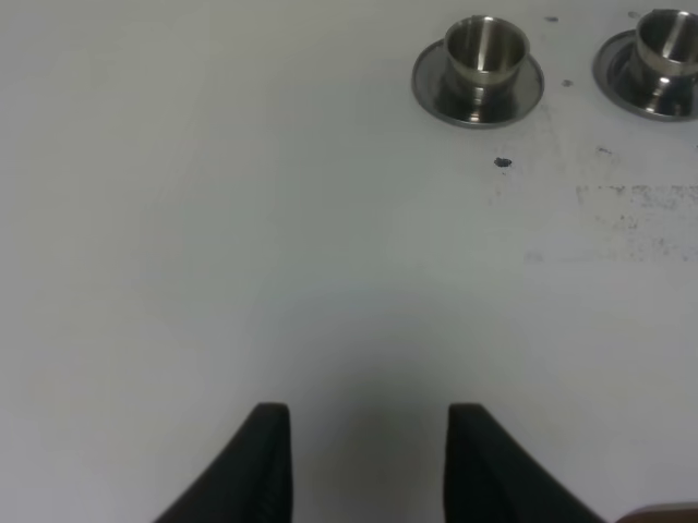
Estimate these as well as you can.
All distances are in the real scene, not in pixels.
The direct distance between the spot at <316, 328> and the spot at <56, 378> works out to 5.0 inches.
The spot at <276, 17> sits 19.5 inches from the camera.
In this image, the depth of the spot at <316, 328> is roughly 13.4 inches.
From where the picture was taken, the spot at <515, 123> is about 16.9 inches away.
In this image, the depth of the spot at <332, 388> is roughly 12.6 inches.
